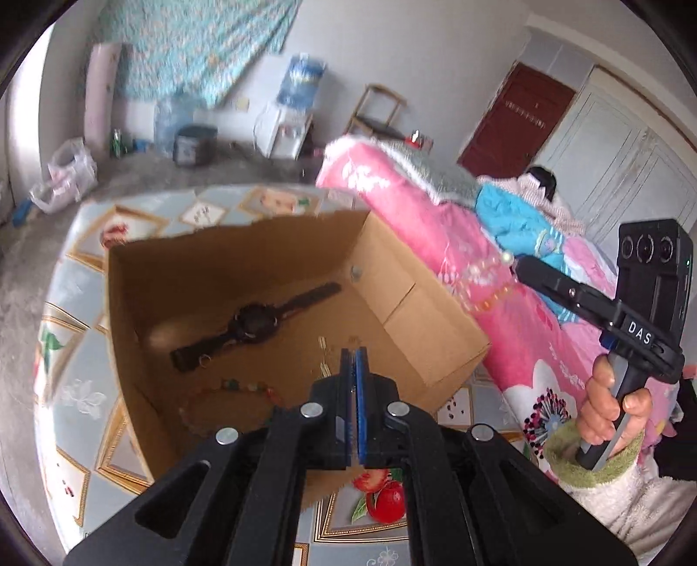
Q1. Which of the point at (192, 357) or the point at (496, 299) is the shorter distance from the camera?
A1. The point at (192, 357)

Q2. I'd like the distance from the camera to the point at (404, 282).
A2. Approx. 30.7cm

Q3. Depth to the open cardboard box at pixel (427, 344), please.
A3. Approx. 29.6cm

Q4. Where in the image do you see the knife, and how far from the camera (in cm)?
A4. I don't see a knife.

